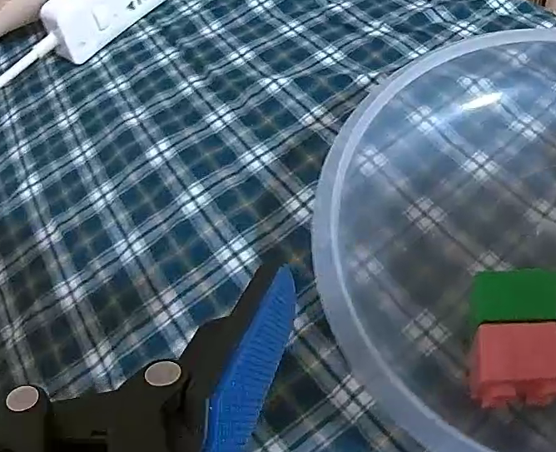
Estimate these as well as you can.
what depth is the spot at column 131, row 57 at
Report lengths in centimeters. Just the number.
32.6

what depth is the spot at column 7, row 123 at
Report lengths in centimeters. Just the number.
31.5

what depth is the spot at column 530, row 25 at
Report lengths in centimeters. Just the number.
27.5

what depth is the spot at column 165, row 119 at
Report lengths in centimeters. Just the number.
28.5

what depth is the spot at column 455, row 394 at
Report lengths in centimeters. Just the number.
17.4

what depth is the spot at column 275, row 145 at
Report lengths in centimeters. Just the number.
25.8

